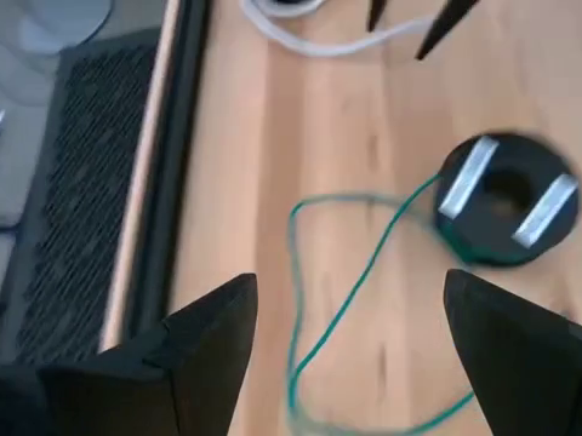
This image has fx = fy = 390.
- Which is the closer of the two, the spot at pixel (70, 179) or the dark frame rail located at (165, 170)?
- the dark frame rail located at (165, 170)
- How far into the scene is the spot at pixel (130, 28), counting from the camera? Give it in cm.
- 150.1 cm
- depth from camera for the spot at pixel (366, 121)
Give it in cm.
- 26.2 cm
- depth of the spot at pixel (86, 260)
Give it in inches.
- 19.3 in
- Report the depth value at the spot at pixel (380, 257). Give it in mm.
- 227 mm
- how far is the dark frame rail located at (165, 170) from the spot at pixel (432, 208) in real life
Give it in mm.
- 170 mm
